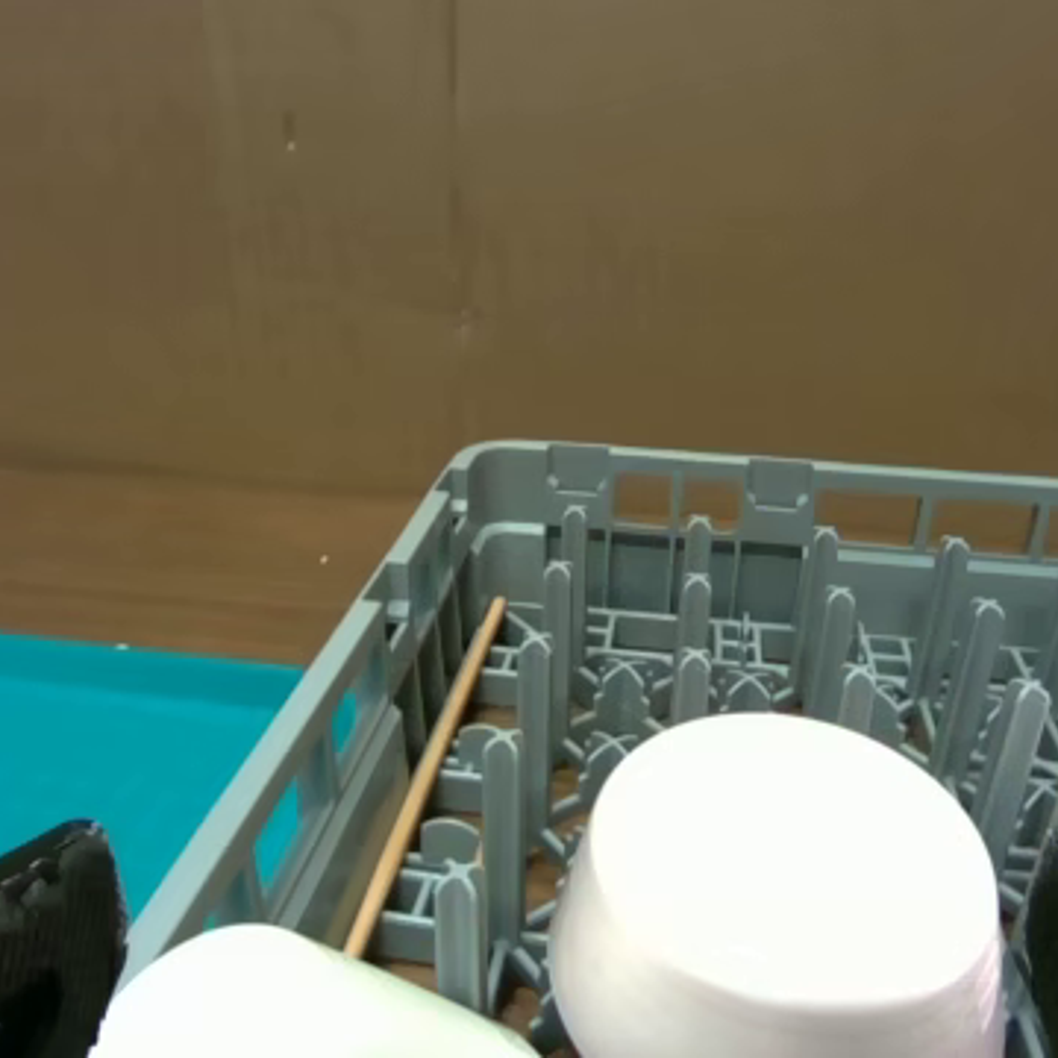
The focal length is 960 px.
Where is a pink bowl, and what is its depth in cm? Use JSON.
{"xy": [786, 886], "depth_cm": 21.7}
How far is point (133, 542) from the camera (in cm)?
57.7
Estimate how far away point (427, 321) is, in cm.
60.0
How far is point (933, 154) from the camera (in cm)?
51.8
